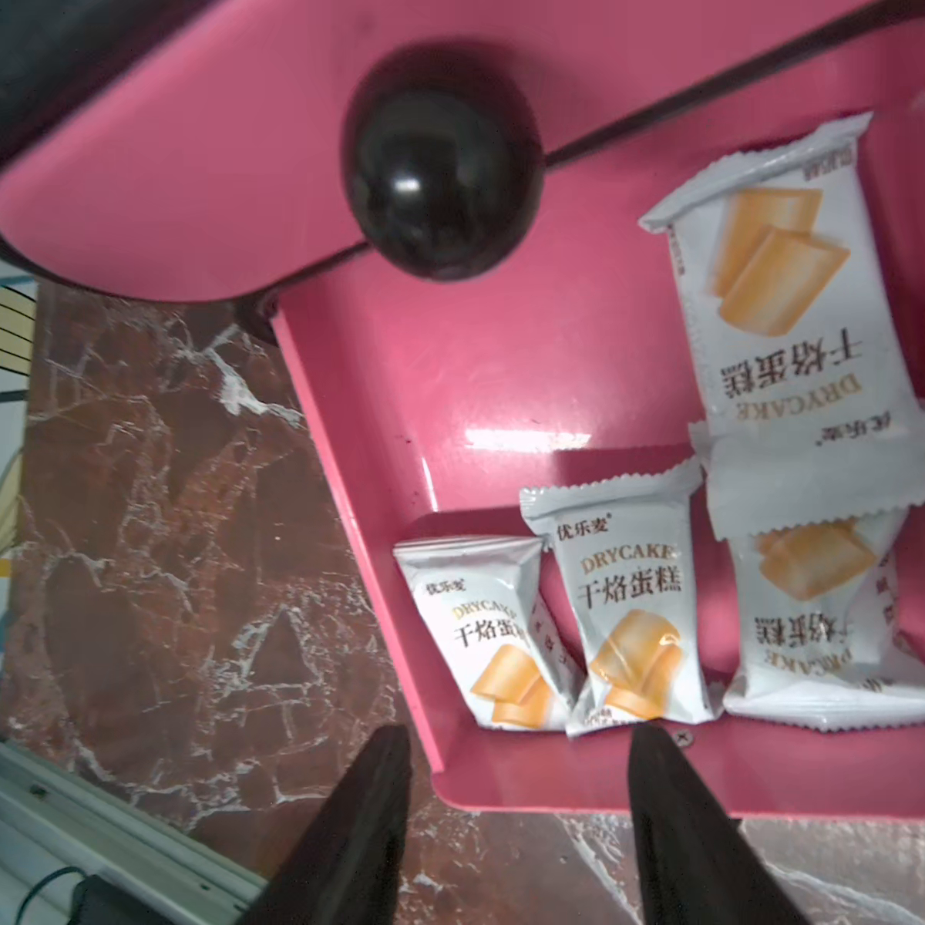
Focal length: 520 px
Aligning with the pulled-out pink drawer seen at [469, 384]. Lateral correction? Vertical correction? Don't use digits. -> left by two centimetres / up by three centimetres
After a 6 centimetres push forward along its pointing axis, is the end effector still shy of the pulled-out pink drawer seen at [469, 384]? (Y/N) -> Y
